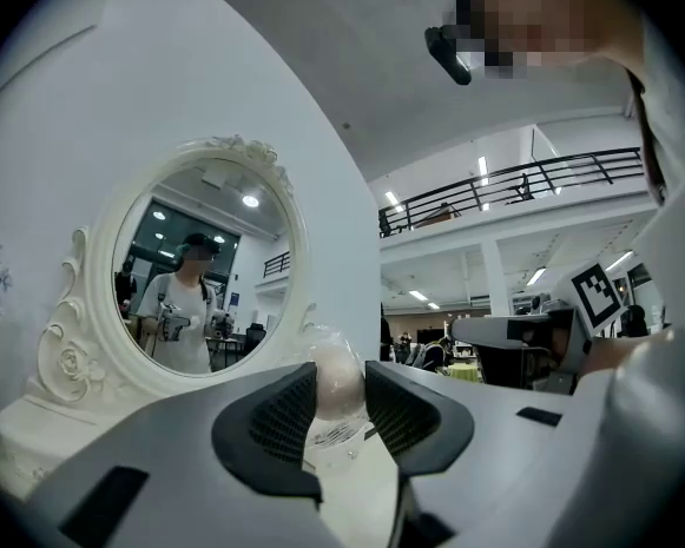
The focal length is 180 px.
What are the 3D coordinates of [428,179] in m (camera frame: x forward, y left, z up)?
(3.905, -2.159, 2.351)

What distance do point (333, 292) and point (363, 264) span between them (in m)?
0.323

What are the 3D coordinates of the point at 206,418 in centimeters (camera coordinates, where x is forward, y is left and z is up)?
(4.3, 4.8, -5.2)

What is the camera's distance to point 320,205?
70.9 cm

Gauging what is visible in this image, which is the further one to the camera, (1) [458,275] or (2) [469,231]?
(1) [458,275]

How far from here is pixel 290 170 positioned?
0.594m

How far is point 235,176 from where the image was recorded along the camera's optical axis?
1.436 feet

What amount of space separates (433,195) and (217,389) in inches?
150.88

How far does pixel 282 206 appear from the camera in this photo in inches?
21.18

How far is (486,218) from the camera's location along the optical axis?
6.828ft

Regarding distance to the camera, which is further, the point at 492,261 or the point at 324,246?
the point at 492,261

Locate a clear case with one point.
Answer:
(336,387)

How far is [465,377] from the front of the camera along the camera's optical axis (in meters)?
2.392

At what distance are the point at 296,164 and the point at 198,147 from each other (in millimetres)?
378

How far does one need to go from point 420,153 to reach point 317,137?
3.808 m

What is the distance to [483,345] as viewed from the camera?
146mm

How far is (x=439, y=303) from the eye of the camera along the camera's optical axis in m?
4.918

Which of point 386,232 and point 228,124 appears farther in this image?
point 386,232
